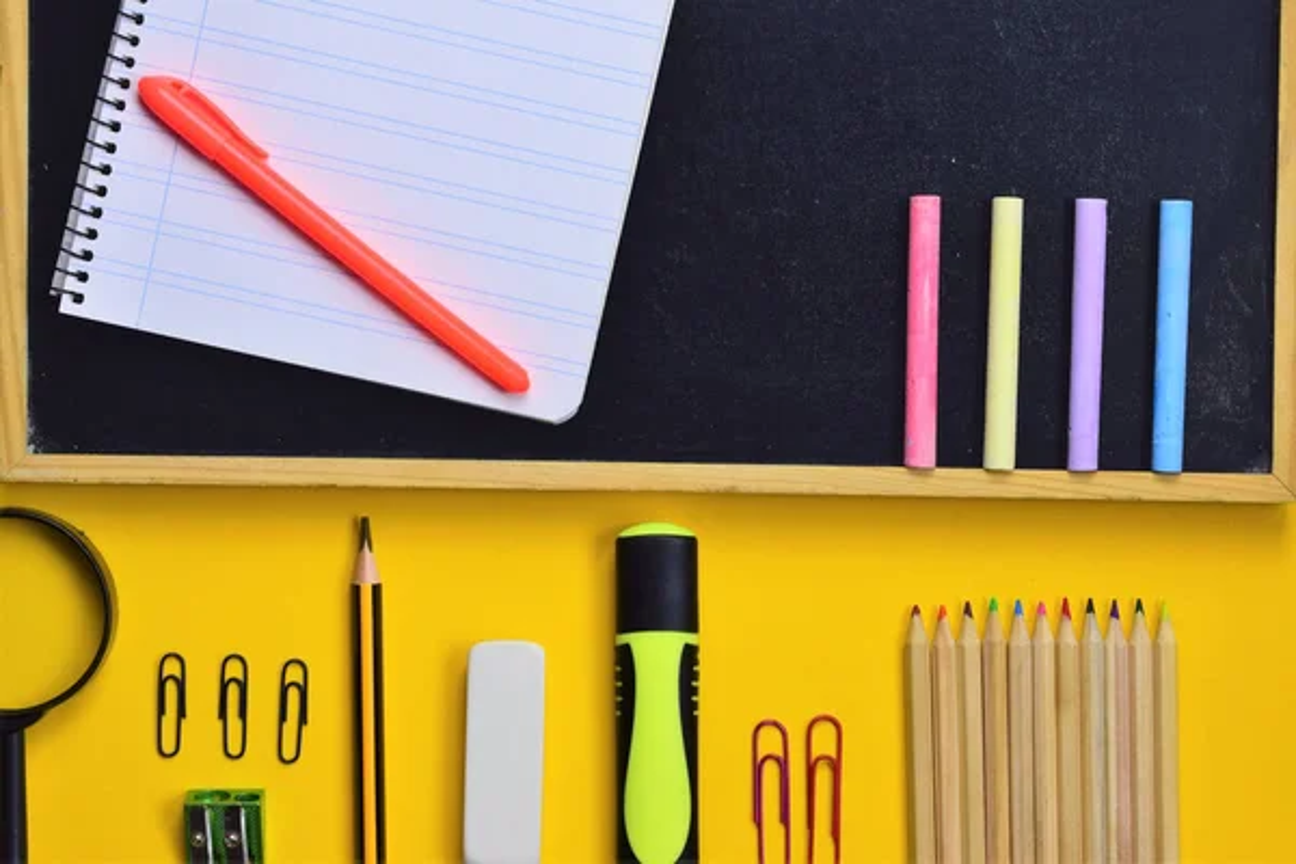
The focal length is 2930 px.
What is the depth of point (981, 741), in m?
0.879
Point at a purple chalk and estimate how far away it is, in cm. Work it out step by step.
Location: (1087, 333)
Endpoints: (1083, 469), (1091, 199)
Size in the image = √((1091 - 1083)² + (469 - 199)²) = 270 px
Physical size ≈ 8.0 cm
Distance from the camera = focal length · physical size / size in the image = 2930 · 8.0 / 270 = 86.8 cm
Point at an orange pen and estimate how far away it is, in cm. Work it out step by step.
Location: (320, 223)
Endpoints: (143, 81), (523, 392)
Size in the image = √((523 - 143)² + (392 - 81)²) = 491 px
Physical size ≈ 14.3 cm
Distance from the camera = focal length · physical size / size in the image = 2930 · 14.3 / 491 = 85.3 cm
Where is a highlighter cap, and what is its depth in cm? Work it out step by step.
Location: (655, 579)
Endpoints: (655, 523), (657, 631)
Size in the image = √((657 - 655)² + (631 - 523)²) = 108 px
Physical size ≈ 3.2 cm
Distance from the camera = focal length · physical size / size in the image = 2930 · 3.2 / 108 = 86.8 cm
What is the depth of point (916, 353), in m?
0.868
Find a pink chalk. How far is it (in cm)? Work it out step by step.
Location: (923, 331)
Endpoints: (919, 467), (925, 195)
Size in the image = √((925 - 919)² + (467 - 195)²) = 272 px
Physical size ≈ 8.1 cm
Distance from the camera = focal length · physical size / size in the image = 2930 · 8.1 / 272 = 87.3 cm
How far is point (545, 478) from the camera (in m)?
0.867
